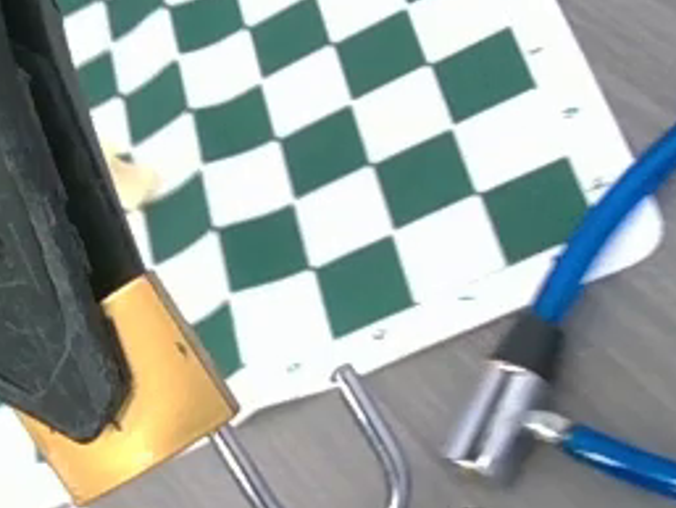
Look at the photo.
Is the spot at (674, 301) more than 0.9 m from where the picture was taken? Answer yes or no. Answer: No.
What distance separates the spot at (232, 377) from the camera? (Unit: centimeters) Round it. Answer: 47
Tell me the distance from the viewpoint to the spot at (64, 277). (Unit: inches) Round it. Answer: 7
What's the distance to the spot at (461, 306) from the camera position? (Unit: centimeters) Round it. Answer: 45
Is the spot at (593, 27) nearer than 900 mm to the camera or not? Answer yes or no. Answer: Yes.
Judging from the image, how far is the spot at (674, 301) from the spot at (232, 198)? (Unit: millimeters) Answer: 200
